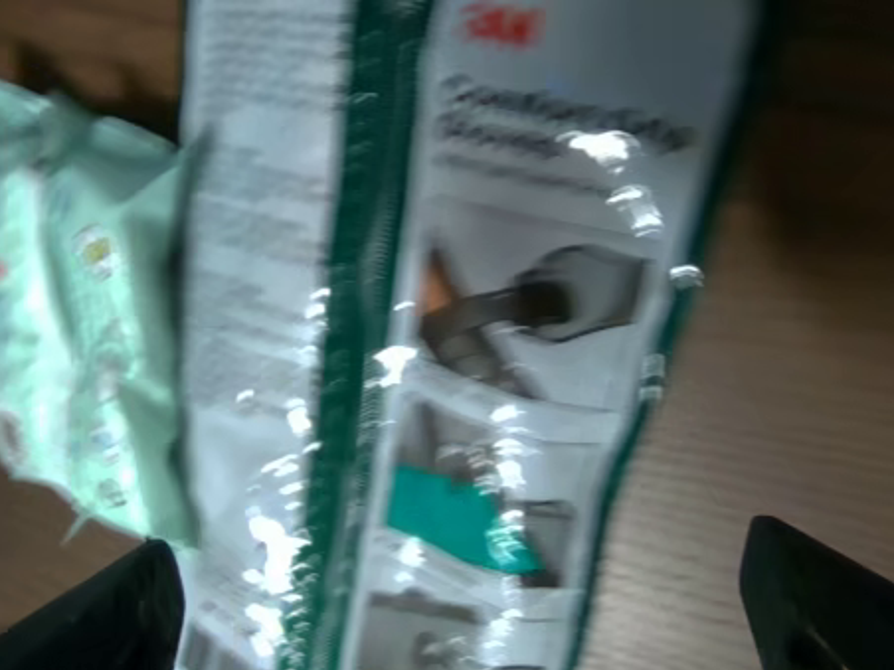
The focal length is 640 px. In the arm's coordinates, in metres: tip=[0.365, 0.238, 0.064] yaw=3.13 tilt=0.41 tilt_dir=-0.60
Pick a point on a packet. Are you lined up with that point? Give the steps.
Packet: pixel (76, 176)
Where the gripper would land: (528, 459)
Gap right in the picture ≈ -0.112 m
Gap up in the picture ≈ 0.063 m
Picture right, in the arm's axes = (cos(yaw), sin(yaw)) = (cos(3.13), sin(3.13)) = (-1.000, 0.012)
Picture up, in the arm's axes = (-sin(yaw), cos(yaw)) = (-0.012, -1.000)
Move = gap right * picture right + gap up * picture up = -0.112 * (-1.000, 0.012) + 0.063 * (-0.012, -1.000) = (0.111, -0.064) m
New position = tip + move = (0.365, 0.238) + (0.111, -0.064) = (0.476, 0.174) m
Distance to move = sqrt(0.111^2 + (-0.064)^2) = 0.128 m
Lined up (within 0.02 m)? 0.128 >= 0.02, so no
